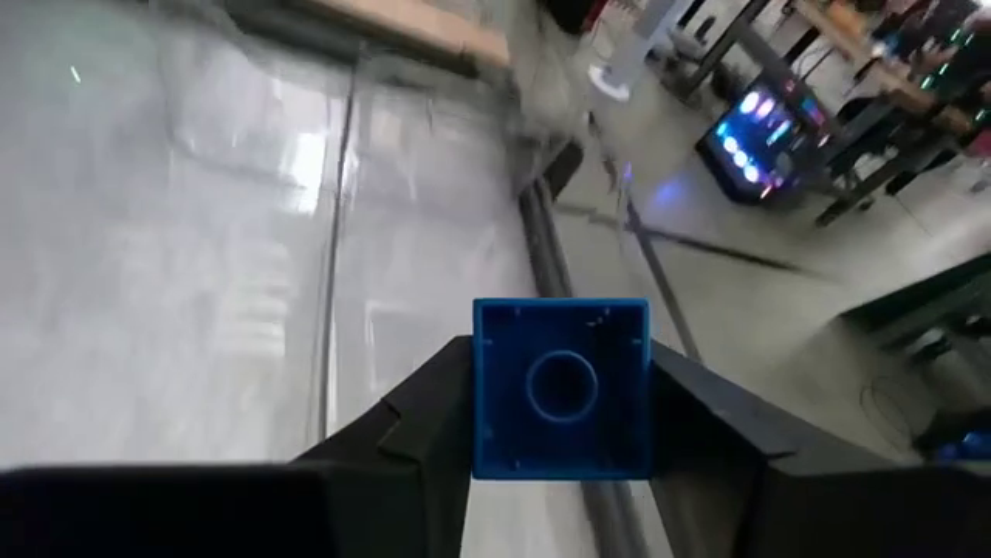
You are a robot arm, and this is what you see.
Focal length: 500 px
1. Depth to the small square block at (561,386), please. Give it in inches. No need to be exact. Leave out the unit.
4
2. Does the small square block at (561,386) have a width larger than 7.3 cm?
nope
